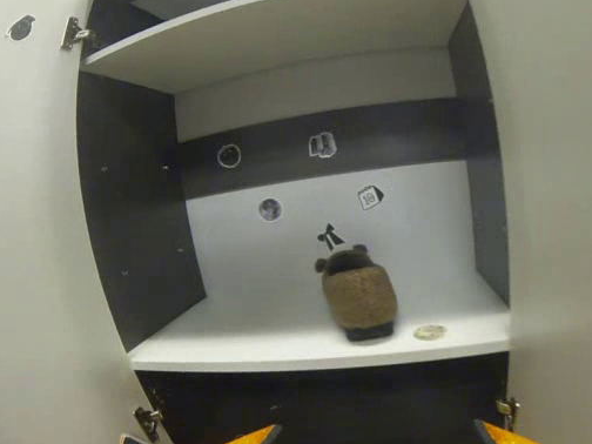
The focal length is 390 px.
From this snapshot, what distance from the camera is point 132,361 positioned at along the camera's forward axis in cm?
41.0

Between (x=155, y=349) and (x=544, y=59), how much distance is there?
533 mm

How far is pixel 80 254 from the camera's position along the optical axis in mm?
386

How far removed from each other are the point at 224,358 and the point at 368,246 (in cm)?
33.6

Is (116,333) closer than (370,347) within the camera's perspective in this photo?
No

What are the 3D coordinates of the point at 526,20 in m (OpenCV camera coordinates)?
(0.153, -0.179, 0.200)

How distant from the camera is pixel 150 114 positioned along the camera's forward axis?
0.58m

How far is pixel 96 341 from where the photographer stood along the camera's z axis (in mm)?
370

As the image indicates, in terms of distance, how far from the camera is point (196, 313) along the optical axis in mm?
595

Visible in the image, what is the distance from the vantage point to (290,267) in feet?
2.16

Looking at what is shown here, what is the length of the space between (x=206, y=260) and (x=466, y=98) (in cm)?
54.6

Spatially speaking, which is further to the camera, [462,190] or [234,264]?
[234,264]

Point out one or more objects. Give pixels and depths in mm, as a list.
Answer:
- shelf (264, 336): 442 mm

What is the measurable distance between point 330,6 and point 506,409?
1.822 feet

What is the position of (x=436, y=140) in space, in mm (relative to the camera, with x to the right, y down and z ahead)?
(224, -160, 577)

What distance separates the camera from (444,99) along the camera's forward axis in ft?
1.86

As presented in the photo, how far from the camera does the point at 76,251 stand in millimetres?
380

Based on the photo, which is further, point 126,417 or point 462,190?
point 462,190
